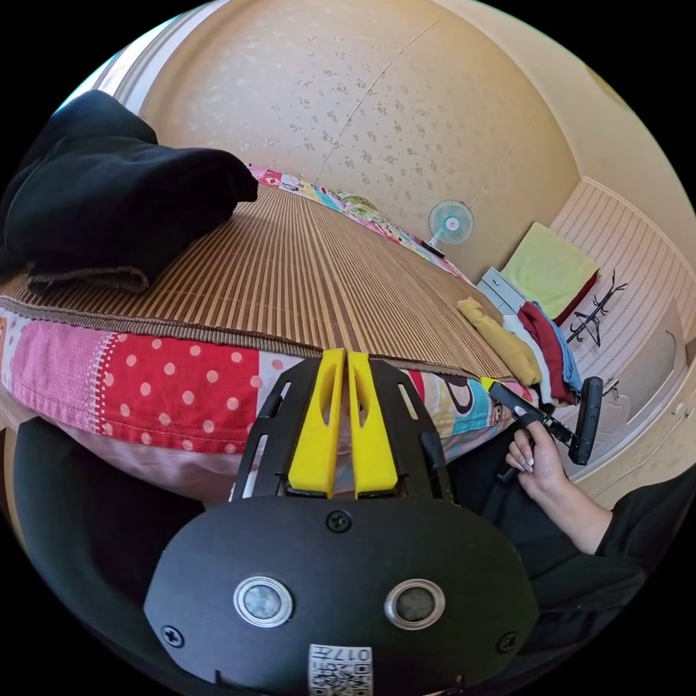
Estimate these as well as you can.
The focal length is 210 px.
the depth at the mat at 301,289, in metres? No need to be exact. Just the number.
0.29
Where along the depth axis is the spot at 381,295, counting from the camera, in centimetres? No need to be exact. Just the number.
43
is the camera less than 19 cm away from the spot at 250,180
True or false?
False
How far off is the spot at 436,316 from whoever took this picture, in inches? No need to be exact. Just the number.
21
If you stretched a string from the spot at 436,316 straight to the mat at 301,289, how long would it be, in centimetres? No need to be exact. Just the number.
38
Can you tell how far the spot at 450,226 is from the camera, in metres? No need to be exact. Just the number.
1.54
